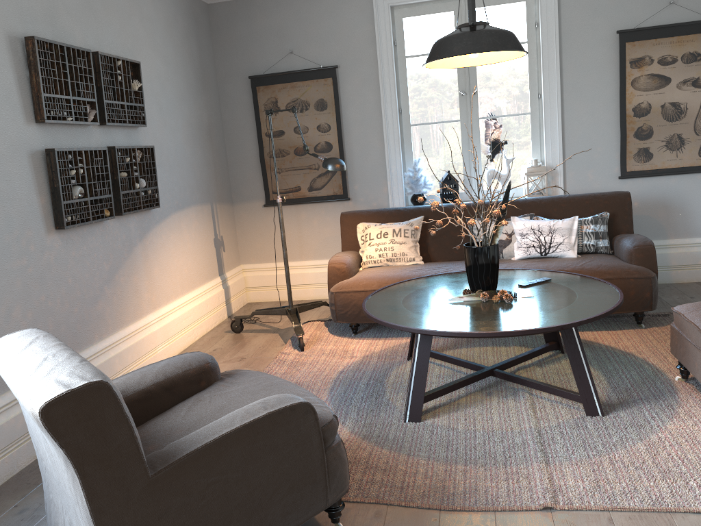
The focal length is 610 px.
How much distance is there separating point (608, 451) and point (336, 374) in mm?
1549

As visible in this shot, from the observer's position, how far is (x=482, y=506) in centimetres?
214

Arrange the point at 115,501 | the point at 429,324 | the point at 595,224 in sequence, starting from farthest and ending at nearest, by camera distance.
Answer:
the point at 595,224
the point at 429,324
the point at 115,501

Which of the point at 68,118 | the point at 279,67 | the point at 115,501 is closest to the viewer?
the point at 115,501

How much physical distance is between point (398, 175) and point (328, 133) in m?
0.69

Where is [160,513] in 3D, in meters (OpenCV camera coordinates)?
(-0.50, 0.67, 1.60)

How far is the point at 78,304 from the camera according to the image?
3.30m

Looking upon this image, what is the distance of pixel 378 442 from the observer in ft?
8.82

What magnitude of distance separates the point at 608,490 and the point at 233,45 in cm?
452

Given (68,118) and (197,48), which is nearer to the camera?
(68,118)

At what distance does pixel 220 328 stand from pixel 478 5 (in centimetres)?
331

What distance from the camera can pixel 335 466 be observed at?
1973mm

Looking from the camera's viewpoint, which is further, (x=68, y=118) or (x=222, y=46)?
(x=222, y=46)

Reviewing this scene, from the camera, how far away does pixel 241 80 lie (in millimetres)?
5308

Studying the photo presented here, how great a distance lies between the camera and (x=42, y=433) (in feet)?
5.31

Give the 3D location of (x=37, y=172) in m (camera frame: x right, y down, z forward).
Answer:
(-1.57, -0.44, 3.05)

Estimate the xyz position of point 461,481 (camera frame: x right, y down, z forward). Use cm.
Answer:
(43, 85, 232)

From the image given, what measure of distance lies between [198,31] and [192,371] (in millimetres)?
3619

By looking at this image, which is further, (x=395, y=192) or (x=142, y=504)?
(x=395, y=192)

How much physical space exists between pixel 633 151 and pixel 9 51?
431cm

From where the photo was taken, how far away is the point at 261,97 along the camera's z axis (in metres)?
5.25

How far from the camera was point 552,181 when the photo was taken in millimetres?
4971

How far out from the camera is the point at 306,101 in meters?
5.20
